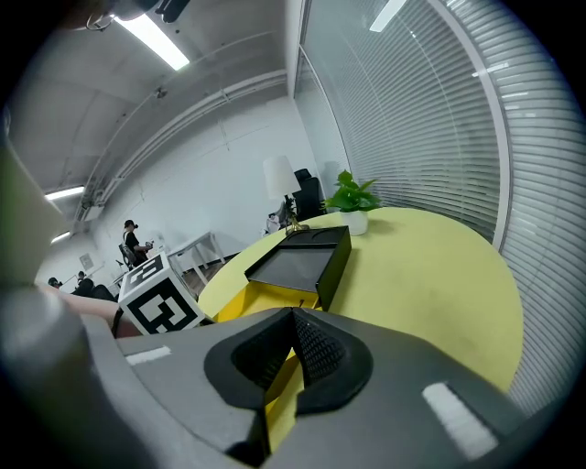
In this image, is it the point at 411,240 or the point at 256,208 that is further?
the point at 256,208

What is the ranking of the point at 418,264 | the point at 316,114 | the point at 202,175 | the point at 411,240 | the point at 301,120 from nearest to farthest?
the point at 418,264
the point at 411,240
the point at 316,114
the point at 301,120
the point at 202,175

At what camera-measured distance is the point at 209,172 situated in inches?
87.76

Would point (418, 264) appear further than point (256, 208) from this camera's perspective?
No

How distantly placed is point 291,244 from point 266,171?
1.211 feet

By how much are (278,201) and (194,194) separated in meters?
1.704

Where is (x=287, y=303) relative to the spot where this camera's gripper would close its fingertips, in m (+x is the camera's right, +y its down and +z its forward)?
(-0.004, 0.096, 0.181)

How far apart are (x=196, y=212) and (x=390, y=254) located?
3.128 metres

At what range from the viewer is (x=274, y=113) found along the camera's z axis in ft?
6.354

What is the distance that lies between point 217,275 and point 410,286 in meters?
0.666

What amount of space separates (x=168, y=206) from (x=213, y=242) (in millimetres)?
1355

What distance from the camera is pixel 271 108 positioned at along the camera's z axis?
6.248ft

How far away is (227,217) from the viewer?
8.306 feet

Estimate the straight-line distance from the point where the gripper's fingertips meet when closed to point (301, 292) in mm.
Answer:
180

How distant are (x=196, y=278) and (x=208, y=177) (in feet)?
6.596

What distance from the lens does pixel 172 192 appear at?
2277 mm

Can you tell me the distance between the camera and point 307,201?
7.480 ft

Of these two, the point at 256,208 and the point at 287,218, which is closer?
the point at 287,218

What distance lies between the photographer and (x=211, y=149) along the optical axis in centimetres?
209.1

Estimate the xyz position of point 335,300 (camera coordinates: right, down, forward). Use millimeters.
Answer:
(87, 132, 263)

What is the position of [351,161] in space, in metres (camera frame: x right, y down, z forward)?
(0.499, -0.644, 1.052)

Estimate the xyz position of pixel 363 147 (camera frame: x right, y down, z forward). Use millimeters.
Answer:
(492, -629, 811)

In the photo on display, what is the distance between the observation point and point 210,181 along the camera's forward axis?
2286mm

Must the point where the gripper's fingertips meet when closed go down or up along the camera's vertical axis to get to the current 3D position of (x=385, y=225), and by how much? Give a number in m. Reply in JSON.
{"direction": "up", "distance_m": 0.095}

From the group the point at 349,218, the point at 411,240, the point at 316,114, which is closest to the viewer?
the point at 411,240

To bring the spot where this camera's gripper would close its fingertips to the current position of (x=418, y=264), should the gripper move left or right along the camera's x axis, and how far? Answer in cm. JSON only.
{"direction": "right", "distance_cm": 30.2}

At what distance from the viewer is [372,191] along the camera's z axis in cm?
92.8
